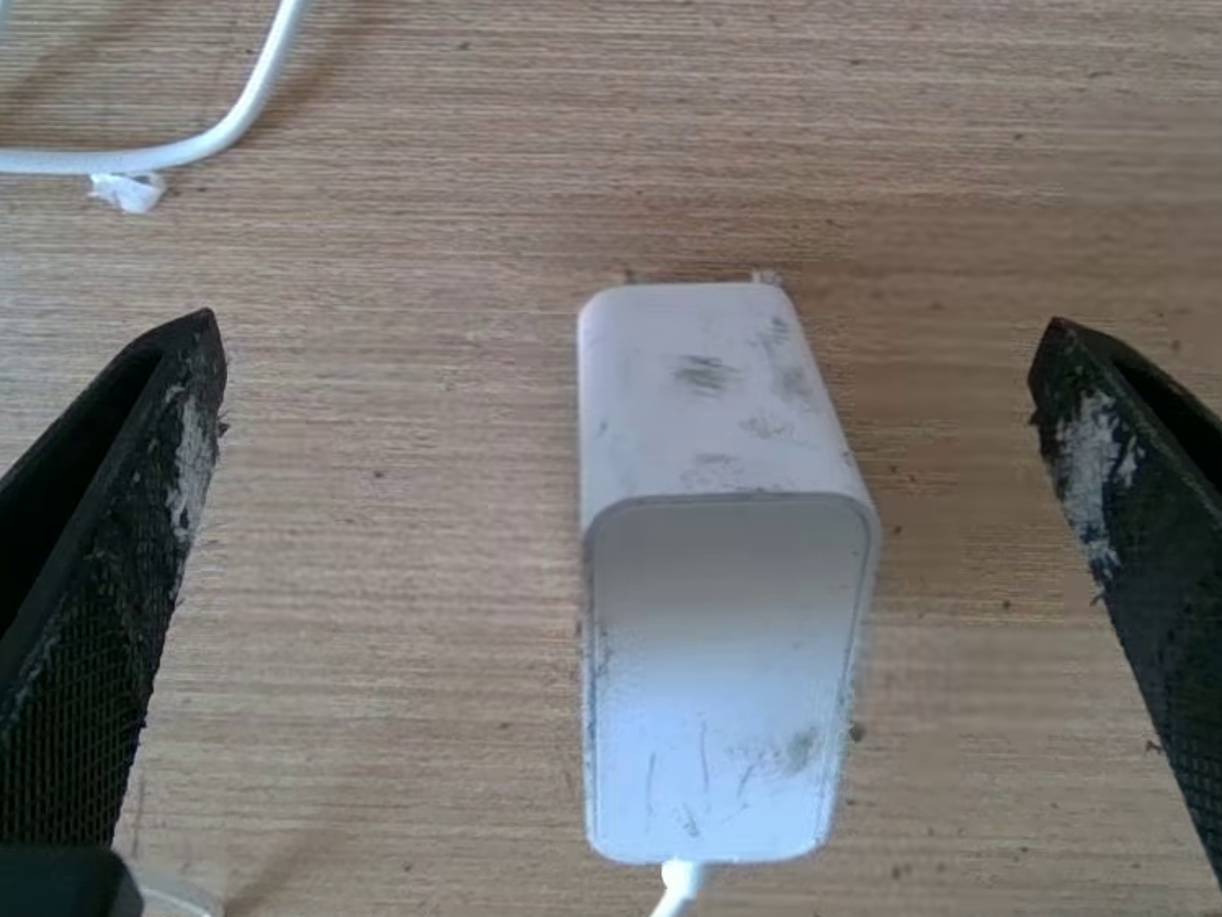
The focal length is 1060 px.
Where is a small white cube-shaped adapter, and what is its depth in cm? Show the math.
Location: (732, 528)
Opposite edges: (585, 574), (874, 569)
Size in pixels = sqrt((874 - 585)^2 + (574 - 569)^2) = 289 px
True size: about 2.9 cm
Distance = focal length * true size / size in pixels = 1060 * 2.9 / 289 = 10.6 cm
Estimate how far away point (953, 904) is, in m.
0.169
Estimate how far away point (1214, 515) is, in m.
0.085
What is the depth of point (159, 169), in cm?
14.5
